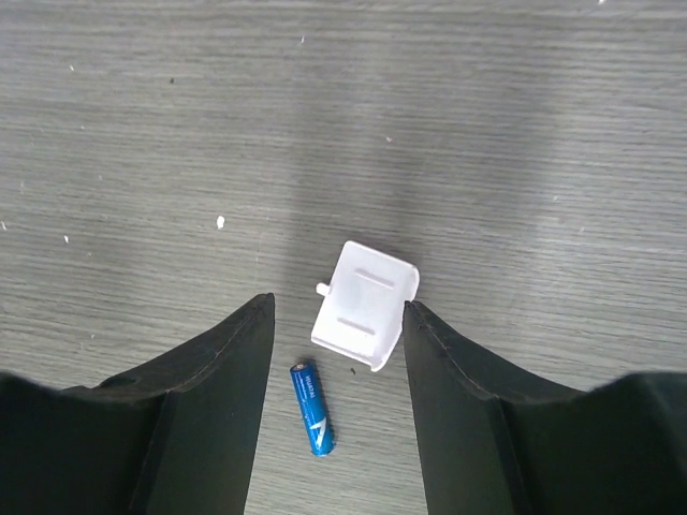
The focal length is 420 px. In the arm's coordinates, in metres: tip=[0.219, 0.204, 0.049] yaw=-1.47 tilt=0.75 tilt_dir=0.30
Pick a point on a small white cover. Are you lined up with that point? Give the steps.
Small white cover: pixel (359, 322)
Where the gripper would land if lowered vertically: (353, 288)
Error right in the image ~ 0.002 m
Error up in the image ~ -0.015 m
Image right, in the arm's axes = (cos(yaw), sin(yaw)) = (cos(-1.47), sin(-1.47)) = (0.101, -0.995)
Image up, in the arm's axes = (-sin(yaw), cos(yaw)) = (0.995, 0.101)
Move = error right * image right + error up * image up = 0.002 * (0.101, -0.995) + (-0.015) * (0.995, 0.101) = (-0.015, -0.004) m
Target = tip + move = (0.219, 0.204) + (-0.015, -0.004) = (0.204, 0.200) m
Length of the move = sqrt((-0.015)**2 + (-0.004)**2) = 0.016 m
Lined up (within 0.02 m)? 0.016 < 0.02, so yes
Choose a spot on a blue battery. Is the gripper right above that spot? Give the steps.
Blue battery: pixel (313, 410)
Where the gripper would land if lowered vertically: (353, 288)
Error right in the image ~ -0.016 m
Error up in the image ~ -0.055 m
Image right, in the arm's axes = (cos(yaw), sin(yaw)) = (cos(-1.47), sin(-1.47)) = (0.101, -0.995)
Image up, in the arm's axes = (-sin(yaw), cos(yaw)) = (0.995, 0.101)
Move = error right * image right + error up * image up = -0.016 * (0.101, -0.995) + (-0.055) * (0.995, 0.101) = (-0.056, 0.010) m
Target = tip + move = (0.219, 0.204) + (-0.056, 0.010) = (0.163, 0.214) m
Length of the move = sqrt((-0.056)**2 + 0.010**2) = 0.057 m
Lined up (within 0.02 m)? 0.057 >= 0.02, so no
